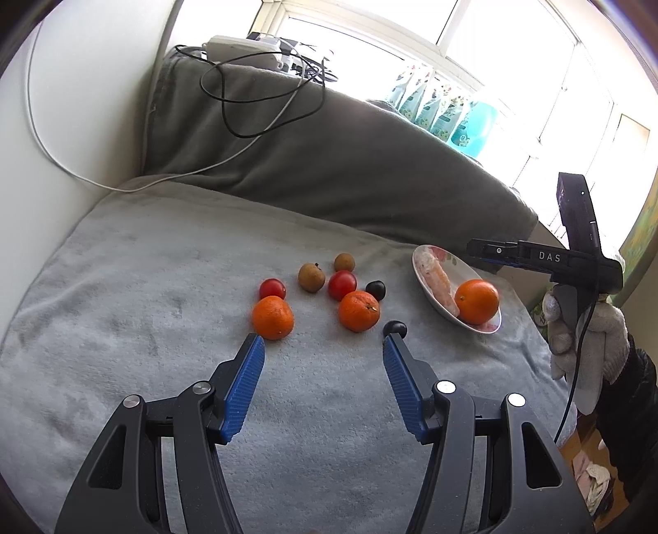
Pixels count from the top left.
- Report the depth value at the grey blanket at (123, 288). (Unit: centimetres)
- 17.7 centimetres
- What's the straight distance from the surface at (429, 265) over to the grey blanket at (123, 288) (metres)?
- 0.352 metres
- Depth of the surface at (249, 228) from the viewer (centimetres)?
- 30.4 centimetres
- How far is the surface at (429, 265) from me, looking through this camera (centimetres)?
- 31.7 centimetres
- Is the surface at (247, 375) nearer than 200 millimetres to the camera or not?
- yes
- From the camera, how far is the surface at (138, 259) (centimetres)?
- 20.5 centimetres
